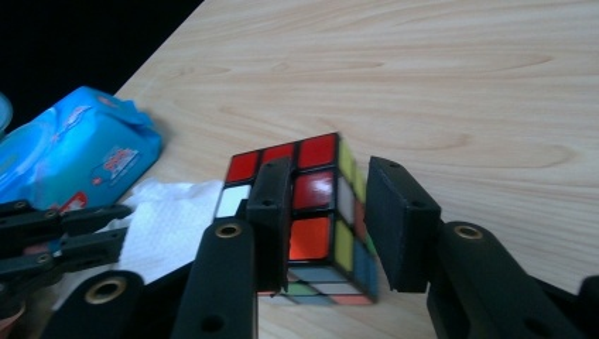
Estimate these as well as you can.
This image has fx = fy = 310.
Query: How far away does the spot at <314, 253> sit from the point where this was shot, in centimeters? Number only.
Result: 9.0
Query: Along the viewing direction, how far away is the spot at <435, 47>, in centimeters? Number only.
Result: 21.2
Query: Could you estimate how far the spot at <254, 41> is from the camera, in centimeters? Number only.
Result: 34.9
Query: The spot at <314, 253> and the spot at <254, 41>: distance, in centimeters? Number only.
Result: 31.5
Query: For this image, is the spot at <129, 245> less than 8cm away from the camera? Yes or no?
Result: no
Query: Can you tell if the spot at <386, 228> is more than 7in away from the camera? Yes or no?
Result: no
